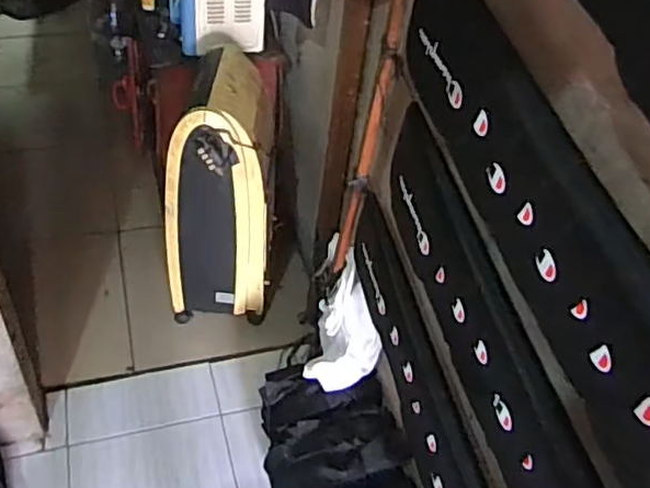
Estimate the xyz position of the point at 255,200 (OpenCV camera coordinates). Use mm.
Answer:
(-178, -114, 1708)

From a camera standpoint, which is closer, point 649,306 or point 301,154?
point 649,306

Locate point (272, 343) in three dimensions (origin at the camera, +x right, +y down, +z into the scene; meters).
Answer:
(-0.160, 0.299, 2.030)

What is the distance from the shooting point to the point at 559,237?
0.74 metres

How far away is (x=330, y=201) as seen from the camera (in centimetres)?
171.3

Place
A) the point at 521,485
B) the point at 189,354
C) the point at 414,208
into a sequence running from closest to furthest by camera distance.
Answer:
1. the point at 521,485
2. the point at 414,208
3. the point at 189,354

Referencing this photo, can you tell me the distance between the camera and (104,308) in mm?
2000

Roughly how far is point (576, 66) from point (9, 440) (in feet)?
4.82

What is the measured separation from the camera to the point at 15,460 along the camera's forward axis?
1.60 metres

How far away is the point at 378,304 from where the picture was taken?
1329mm

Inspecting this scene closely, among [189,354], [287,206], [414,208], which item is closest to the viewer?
[414,208]

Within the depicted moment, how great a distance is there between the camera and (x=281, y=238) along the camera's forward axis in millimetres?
2209

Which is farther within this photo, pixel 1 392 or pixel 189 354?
pixel 189 354

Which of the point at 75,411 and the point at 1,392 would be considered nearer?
the point at 1,392

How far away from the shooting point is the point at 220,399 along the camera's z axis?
1.82 metres

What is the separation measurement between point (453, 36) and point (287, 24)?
1.25 m

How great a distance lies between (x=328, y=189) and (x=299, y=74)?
0.48m

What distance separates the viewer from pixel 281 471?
1.54 metres

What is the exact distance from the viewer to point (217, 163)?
1.58 meters

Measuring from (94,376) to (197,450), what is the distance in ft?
1.23

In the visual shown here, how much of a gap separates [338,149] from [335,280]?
0.32m

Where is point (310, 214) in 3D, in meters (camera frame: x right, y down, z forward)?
(-0.046, -0.097, 2.133)

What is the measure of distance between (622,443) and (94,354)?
1.52m
